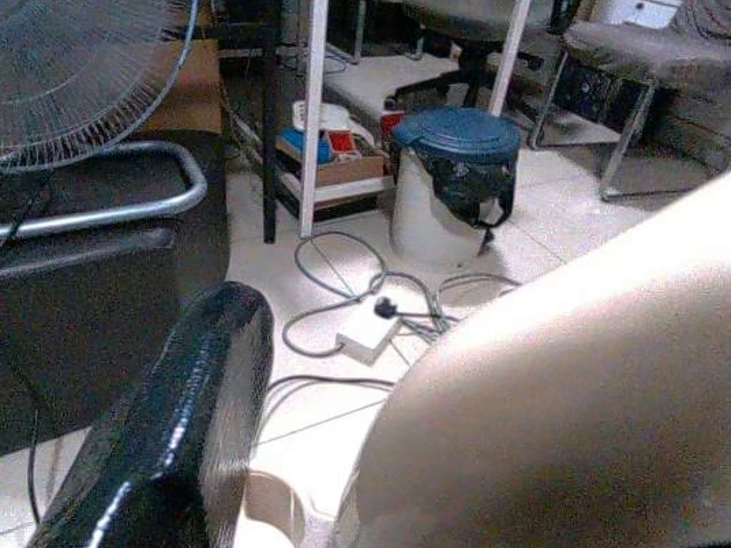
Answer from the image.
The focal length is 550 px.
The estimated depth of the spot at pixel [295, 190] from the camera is 1.24 m.
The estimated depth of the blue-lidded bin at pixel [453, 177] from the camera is 1.07 m.
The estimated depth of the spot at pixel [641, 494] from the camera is 0.07 m.
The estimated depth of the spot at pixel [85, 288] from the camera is 0.68 m.
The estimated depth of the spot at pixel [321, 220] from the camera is 1.32 m.
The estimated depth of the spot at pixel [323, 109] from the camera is 1.34 m.
